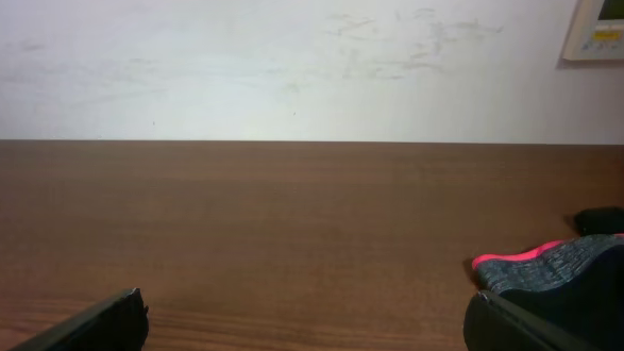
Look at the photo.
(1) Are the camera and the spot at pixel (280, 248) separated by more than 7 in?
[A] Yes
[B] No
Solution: [A] Yes
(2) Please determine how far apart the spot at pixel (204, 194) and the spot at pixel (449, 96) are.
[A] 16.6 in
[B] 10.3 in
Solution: [A] 16.6 in
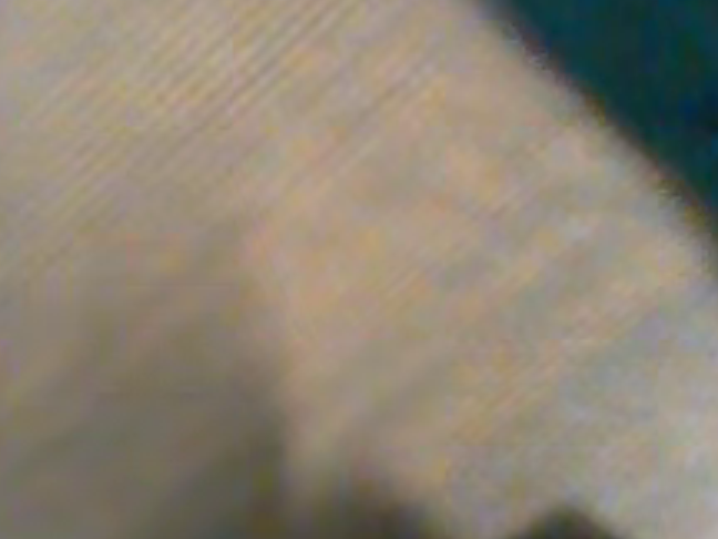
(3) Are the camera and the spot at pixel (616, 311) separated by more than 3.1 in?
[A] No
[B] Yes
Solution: [B] Yes
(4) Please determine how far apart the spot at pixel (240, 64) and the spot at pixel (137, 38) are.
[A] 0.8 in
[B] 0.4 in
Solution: [A] 0.8 in
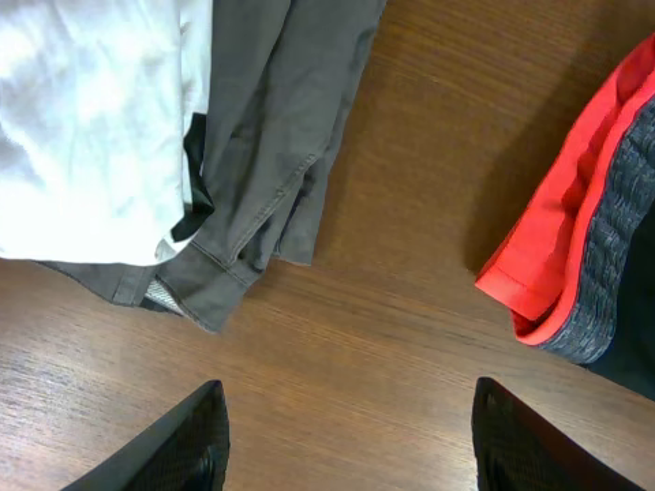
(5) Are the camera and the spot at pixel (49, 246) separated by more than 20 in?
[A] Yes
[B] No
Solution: [B] No
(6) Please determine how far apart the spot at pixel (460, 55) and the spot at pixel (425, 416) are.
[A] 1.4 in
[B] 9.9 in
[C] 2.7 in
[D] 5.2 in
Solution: [B] 9.9 in
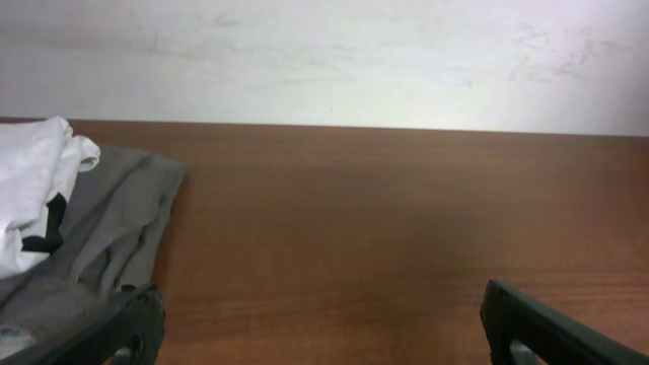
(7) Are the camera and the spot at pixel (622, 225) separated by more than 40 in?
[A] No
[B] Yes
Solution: [A] No
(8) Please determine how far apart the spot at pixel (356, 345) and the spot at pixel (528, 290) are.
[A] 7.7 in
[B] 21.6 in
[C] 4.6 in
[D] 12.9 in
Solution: [A] 7.7 in
